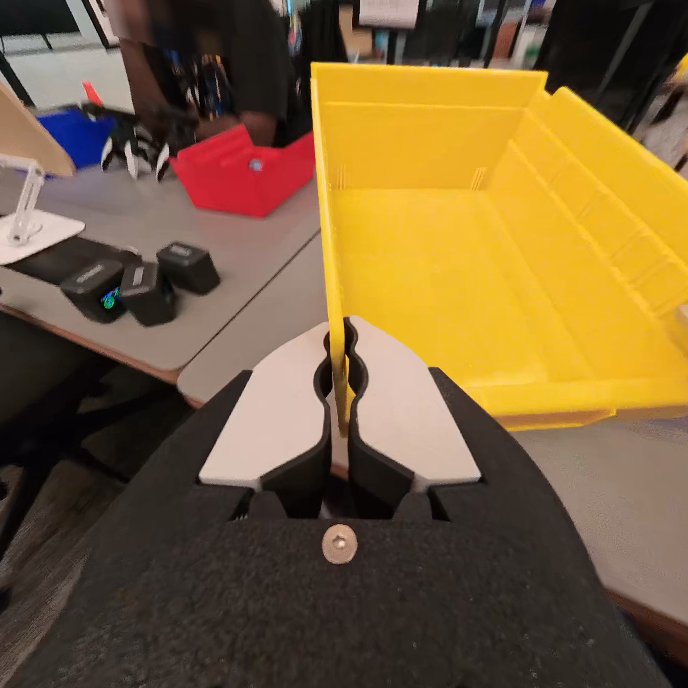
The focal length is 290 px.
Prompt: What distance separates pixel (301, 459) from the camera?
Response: around 67 millimetres

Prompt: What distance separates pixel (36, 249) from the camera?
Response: around 556 millimetres

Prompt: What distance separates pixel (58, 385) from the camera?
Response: around 547 millimetres

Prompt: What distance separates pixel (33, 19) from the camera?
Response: around 2230 millimetres

